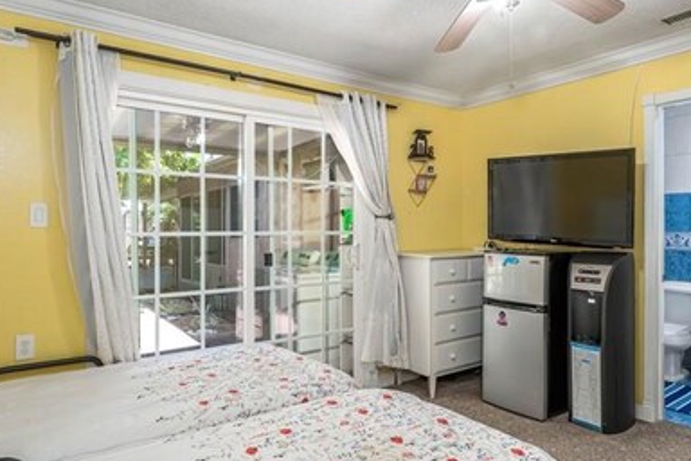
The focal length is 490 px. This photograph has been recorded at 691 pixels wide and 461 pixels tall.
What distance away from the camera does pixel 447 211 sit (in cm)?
441

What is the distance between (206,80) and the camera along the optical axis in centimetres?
314

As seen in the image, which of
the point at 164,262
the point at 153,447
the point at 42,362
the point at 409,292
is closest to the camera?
the point at 153,447

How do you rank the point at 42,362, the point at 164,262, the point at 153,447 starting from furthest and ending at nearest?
the point at 164,262
the point at 42,362
the point at 153,447

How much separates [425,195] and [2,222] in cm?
299

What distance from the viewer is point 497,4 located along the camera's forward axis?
2435 mm

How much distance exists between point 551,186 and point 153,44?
2719mm

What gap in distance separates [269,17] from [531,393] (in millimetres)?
2878

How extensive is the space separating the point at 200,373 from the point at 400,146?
8.25ft

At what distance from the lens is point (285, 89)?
11.3 feet

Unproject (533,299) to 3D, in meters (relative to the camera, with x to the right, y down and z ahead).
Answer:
(1.26, 0.46, 3.23)

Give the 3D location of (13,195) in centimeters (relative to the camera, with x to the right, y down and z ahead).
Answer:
(-168, -18, 254)

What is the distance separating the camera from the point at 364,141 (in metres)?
3.73

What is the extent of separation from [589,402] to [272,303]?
7.10 feet

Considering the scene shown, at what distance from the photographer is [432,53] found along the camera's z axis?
10.9ft

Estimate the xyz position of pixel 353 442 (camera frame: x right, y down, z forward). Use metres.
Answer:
(0.03, 0.70, 1.62)

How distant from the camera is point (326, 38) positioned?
3.11m

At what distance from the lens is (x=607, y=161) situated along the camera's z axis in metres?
3.02

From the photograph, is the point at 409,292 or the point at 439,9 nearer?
the point at 439,9

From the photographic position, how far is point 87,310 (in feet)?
8.63

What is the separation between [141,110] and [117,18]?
0.51 metres

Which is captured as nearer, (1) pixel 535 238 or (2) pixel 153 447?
(2) pixel 153 447
